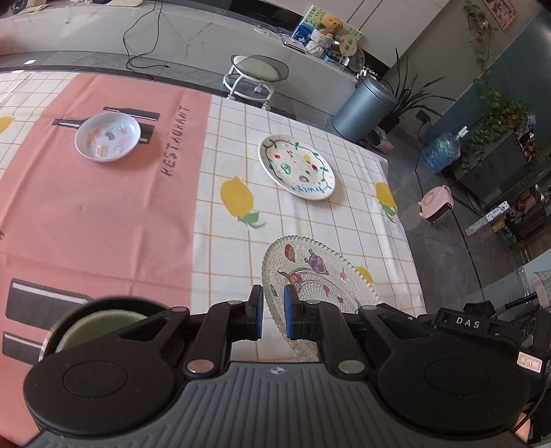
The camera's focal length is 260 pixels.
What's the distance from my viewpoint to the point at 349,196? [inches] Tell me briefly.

17.8 inches.

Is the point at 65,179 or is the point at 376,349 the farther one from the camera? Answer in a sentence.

The point at 65,179 is more distant.

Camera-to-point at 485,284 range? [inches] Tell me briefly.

Depth: 61.0 inches.

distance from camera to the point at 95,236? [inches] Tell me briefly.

8.7 inches.

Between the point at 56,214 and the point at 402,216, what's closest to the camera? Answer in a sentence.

The point at 56,214 is nearer.

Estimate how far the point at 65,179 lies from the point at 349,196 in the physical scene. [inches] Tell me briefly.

Around 17.5 inches, point to point.

